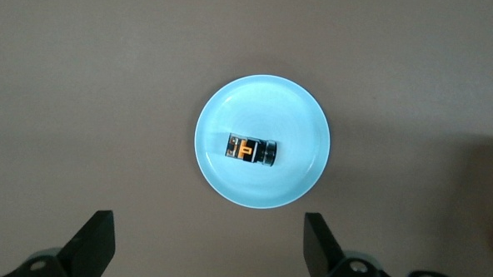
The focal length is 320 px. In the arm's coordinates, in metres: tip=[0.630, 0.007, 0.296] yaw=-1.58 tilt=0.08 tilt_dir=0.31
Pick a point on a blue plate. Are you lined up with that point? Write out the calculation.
Blue plate: at (266, 108)
Spot straight below the gripper: (227, 152)
Offset right in the picture ≈ 0.055 m
Offset up in the picture ≈ 0.059 m
Picture right, in the arm's axes = (cos(yaw), sin(yaw)) = (cos(-1.58), sin(-1.58)) = (-0.009, -1.000)
Picture up, in the arm's axes = (-sin(yaw), cos(yaw)) = (1.000, -0.009)
Move = offset right × picture right + offset up × picture up = 0.055 × (-0.009, -1.000) + 0.059 × (1.000, -0.009) = (0.059, -0.056) m
Goal = tip + move = (0.630, 0.007) + (0.059, -0.056) = (0.689, -0.049) m
Distance to move = √(0.059² + (-0.056)²) = 0.081 m
Lined up (within 0.02 m)? 0.081 ≥ 0.02, so no
